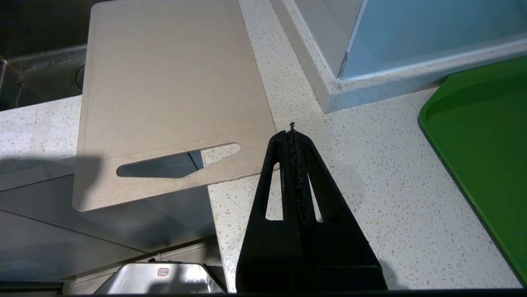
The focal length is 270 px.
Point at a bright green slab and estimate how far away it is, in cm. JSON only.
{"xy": [485, 144], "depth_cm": 31.7}
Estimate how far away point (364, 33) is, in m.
0.274
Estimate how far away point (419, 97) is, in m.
0.354
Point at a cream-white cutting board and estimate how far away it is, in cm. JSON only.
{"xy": [164, 82], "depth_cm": 36.5}
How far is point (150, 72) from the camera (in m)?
0.373
